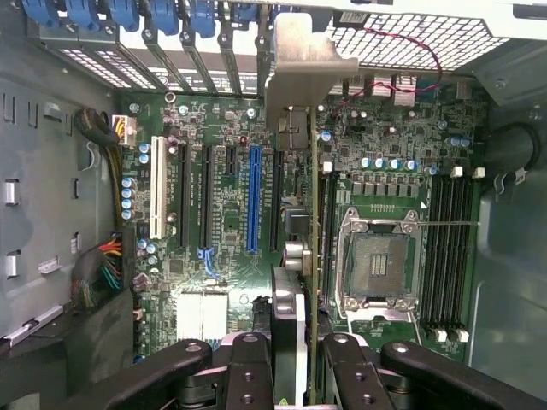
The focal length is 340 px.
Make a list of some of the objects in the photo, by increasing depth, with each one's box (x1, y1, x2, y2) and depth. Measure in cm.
1. black cable: [74, 108, 122, 229], 22.7 cm
2. multicolored cable bundle: [72, 278, 97, 309], 22.9 cm
3. multicolored cable bundle: [99, 238, 123, 290], 26.3 cm
4. black cable: [481, 122, 542, 195], 27.1 cm
5. green motherboard: [121, 84, 487, 355], 29.4 cm

